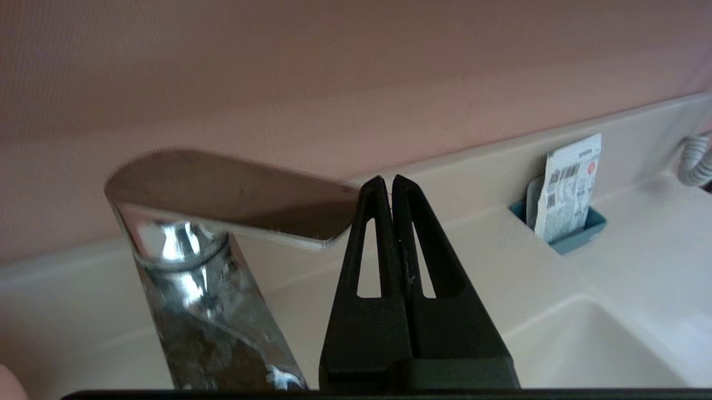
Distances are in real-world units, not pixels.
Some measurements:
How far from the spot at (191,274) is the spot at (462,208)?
26.1cm
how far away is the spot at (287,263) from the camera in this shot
27.3cm
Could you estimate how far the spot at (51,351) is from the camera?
23.1cm
